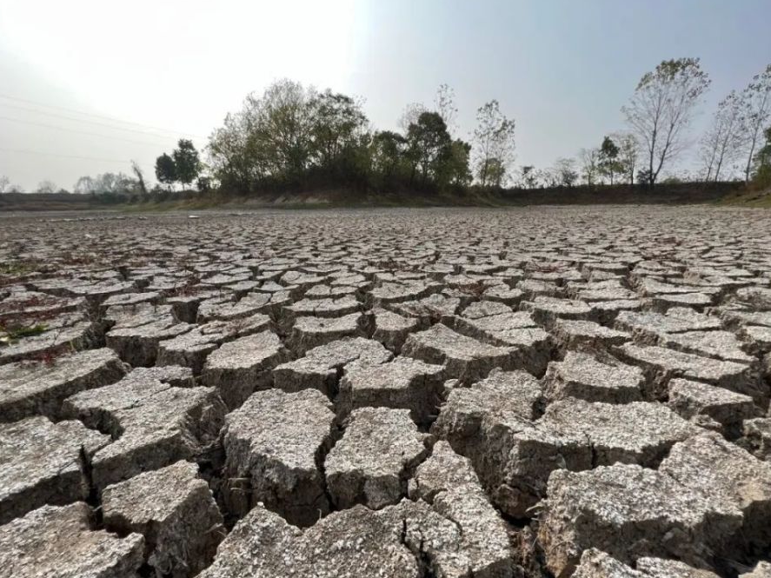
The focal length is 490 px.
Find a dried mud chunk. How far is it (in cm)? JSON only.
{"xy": [630, 518], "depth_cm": 43.5}
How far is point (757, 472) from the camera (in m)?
0.488
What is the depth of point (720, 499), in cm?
45.9
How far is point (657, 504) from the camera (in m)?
0.449
